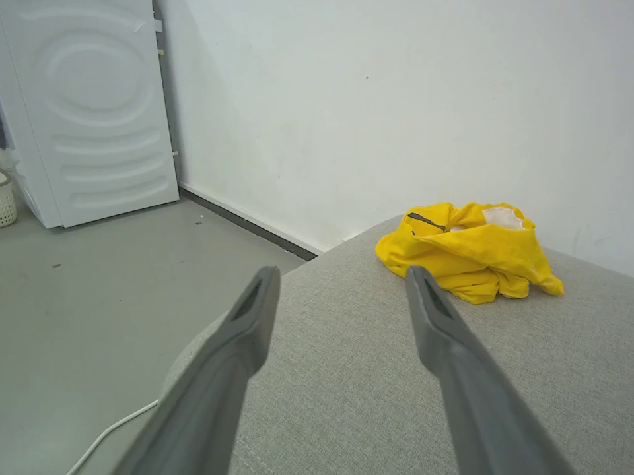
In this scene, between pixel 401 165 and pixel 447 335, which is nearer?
pixel 447 335

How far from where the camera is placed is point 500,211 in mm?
359

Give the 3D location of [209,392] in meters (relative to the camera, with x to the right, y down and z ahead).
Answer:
(-0.020, 0.029, 0.064)

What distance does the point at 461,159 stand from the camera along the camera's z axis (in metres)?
0.66

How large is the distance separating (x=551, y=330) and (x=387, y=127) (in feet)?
1.91

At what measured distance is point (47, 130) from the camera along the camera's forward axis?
1081 millimetres

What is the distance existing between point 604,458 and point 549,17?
611mm

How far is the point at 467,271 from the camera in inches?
12.52

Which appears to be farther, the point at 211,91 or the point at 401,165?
the point at 211,91

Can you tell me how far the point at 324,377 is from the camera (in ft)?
0.88

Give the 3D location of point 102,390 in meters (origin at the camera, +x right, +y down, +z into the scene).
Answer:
(-0.438, 0.313, 0.709)

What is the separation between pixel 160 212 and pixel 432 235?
1.43m

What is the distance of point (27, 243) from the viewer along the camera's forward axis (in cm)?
122.4

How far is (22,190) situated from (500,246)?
5.173ft

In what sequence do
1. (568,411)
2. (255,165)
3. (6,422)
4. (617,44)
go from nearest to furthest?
1. (568,411)
2. (617,44)
3. (6,422)
4. (255,165)

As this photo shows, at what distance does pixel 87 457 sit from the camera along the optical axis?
0.59 m

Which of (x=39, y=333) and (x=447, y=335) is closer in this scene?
(x=447, y=335)

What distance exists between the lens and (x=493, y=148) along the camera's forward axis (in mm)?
604

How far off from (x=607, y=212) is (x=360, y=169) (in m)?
0.54

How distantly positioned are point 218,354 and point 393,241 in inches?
11.17

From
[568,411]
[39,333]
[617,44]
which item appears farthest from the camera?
[39,333]

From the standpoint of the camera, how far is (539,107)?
0.53 meters

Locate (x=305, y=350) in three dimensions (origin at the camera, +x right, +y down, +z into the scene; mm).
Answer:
(-10, 101, 295)
